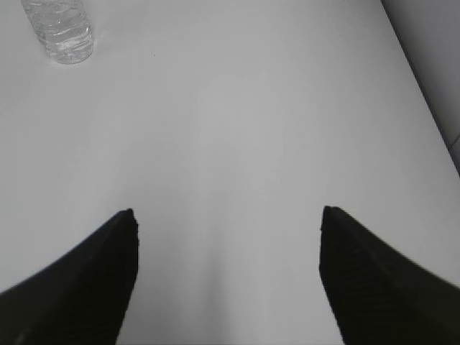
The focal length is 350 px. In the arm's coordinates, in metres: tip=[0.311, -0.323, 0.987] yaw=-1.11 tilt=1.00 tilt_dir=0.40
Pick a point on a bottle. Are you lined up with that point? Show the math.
Bottle: pixel (61, 29)
Going straight down, the gripper lands at: (197, 331)
Gap right in the picture ≈ -0.190 m
Gap up in the picture ≈ 0.350 m
Picture right, in the arm's axes = (cos(yaw), sin(yaw)) = (cos(-1.11), sin(-1.11)) = (0.445, -0.896)
Picture up, in the arm's axes = (-sin(yaw), cos(yaw)) = (0.896, 0.445)
Move = gap right · picture right + gap up · picture up = -0.190 · (0.445, -0.896) + 0.350 · (0.896, 0.445) = (0.229, 0.326) m
New position = tip + move = (0.311, -0.323) + (0.229, 0.326) = (0.540, 0.003) m
Length of the move = √(0.229² + 0.326²) = 0.398 m
Lined up (within 0.02 m)? 0.398 ≥ 0.02, so no
